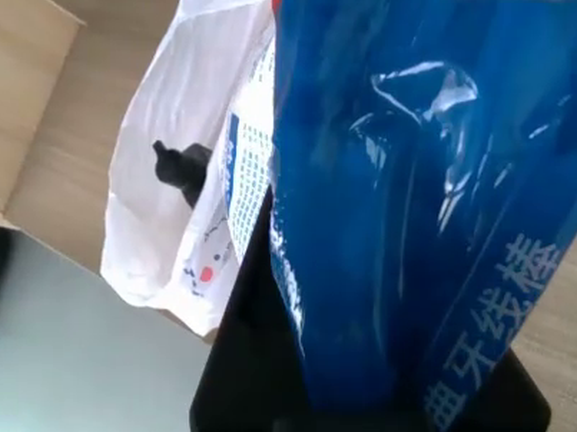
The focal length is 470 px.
Distance of the spot at pixel (96,379) from camera < 300 cm?
yes
Estimate the true distance between the spot at pixel (39,180) and the spot at pixel (96,379). Measure in centimeters.
approximately 97.1 cm
hey which is further back, the spot at pixel (36,378) or the spot at pixel (7,12)
the spot at pixel (36,378)
depth from camera for the spot at pixel (146,2)
Measure in centimeters.
approximately 68.1 cm
From the camera, how far is the spot at pixel (146,16)? Measure in centimeters.
approximately 67.3 cm
The spot at pixel (183,365) — depth? Measure in centimeters.
approximately 133.7 cm
what is distance of the spot at pixel (39,180) to the camera
Measure in centimeters.
approximately 69.2 cm
Please determine how far apart the spot at pixel (146,16) and the spot at pixel (183,365) are. Measure in centimeters.
approximately 98.0 cm
